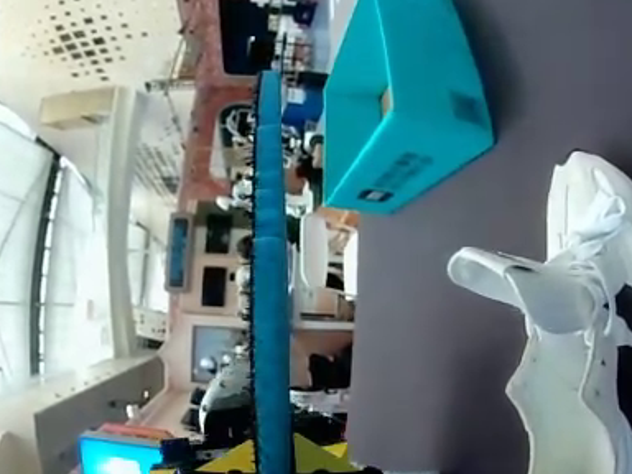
**Question:** Roughly how far is the spot at (x=122, y=175) from the spot at (x=318, y=283) in the actual scene in centimeters?
**Answer:** 631 cm

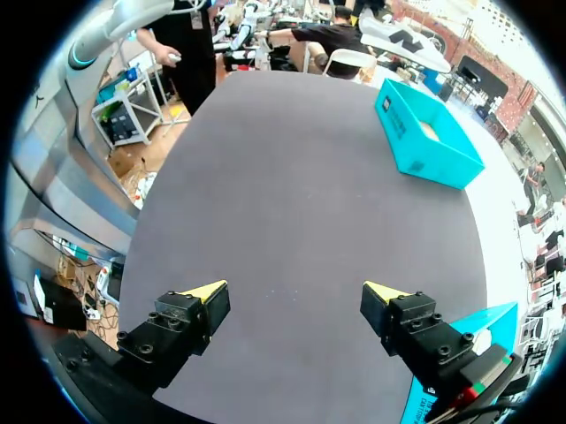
**Question:** Roughly how far is the spot at (x=259, y=64) from the spot at (x=435, y=157) in the actual scene in centimeters?
**Answer:** 210 cm

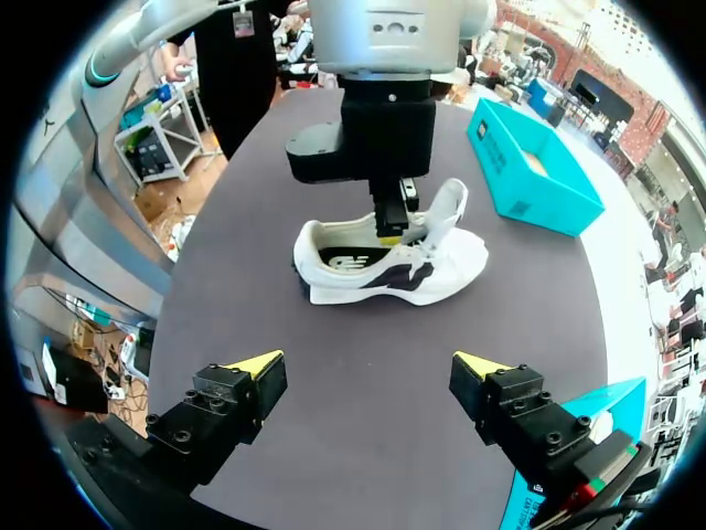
**Question:** Roughly how far is the spot at (x=498, y=169) from the spot at (x=277, y=163) in the actual scene in centimeters?
**Answer:** 50 cm

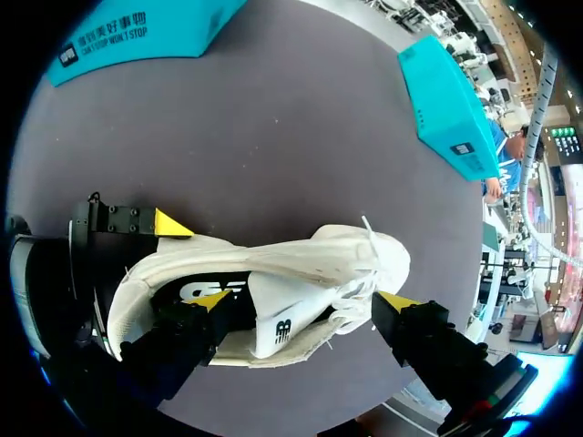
**Question:** Roughly how far is the spot at (x=334, y=228) from the spot at (x=253, y=166) in the actual scene in centimeters?
**Answer:** 11 cm

